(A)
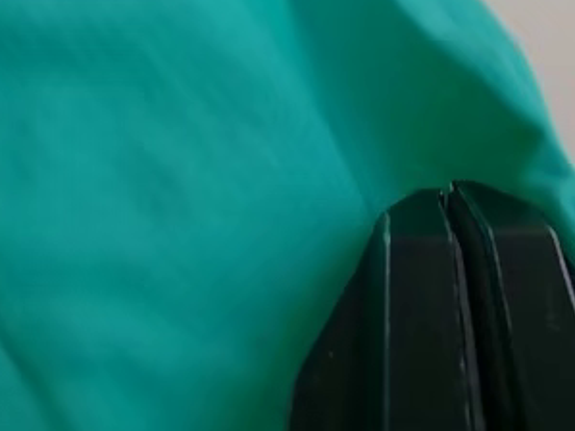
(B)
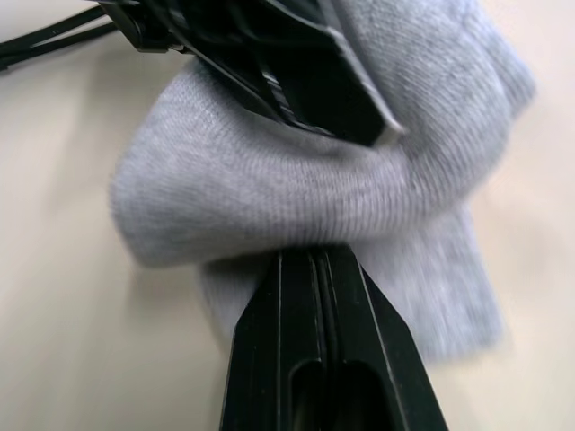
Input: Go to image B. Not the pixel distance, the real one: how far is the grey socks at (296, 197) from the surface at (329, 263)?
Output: 1.5 cm.
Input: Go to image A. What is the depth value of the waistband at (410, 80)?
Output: 10.1 cm.
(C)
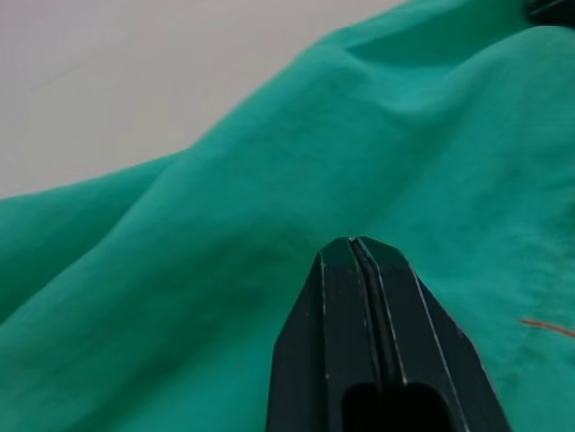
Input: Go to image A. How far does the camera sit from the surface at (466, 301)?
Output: 6.6 cm.
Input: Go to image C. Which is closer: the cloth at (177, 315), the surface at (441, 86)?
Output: The cloth at (177, 315).
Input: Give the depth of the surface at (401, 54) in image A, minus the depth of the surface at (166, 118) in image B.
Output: 2.2 cm.
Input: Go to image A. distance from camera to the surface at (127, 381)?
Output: 8.2 cm.
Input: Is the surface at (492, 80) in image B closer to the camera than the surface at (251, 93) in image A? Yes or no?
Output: Yes.
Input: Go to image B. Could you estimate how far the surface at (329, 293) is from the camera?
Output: 6.5 cm.
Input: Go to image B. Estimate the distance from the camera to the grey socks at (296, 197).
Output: 7.3 cm.
